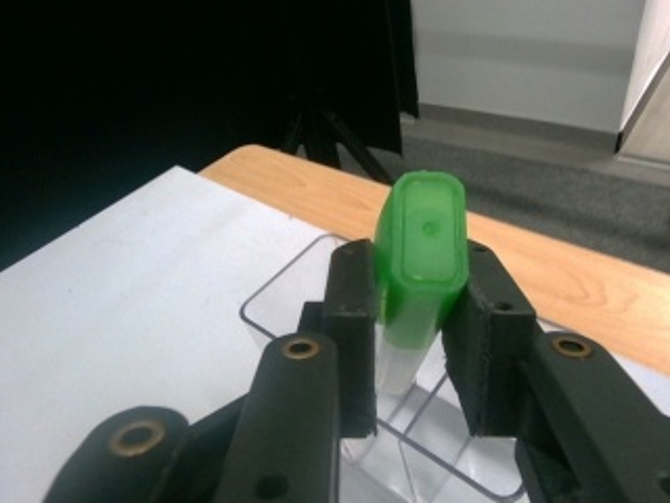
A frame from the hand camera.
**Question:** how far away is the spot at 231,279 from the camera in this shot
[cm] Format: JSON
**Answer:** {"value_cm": 37.3}

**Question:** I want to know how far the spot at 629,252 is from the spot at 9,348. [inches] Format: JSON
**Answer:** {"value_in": 49.0}

